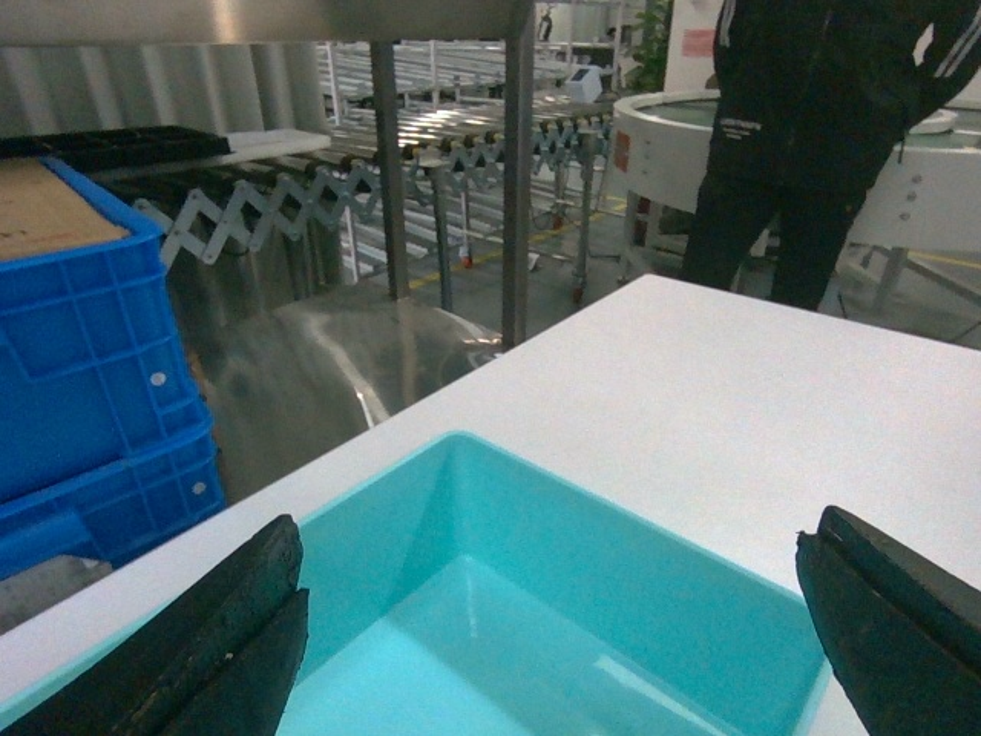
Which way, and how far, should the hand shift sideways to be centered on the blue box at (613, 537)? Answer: 5.2 cm right, roughly.
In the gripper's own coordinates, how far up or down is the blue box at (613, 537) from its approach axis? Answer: Move the gripper 17.4 cm down.
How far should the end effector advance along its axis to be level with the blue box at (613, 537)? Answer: About 17.7 cm along the axis.
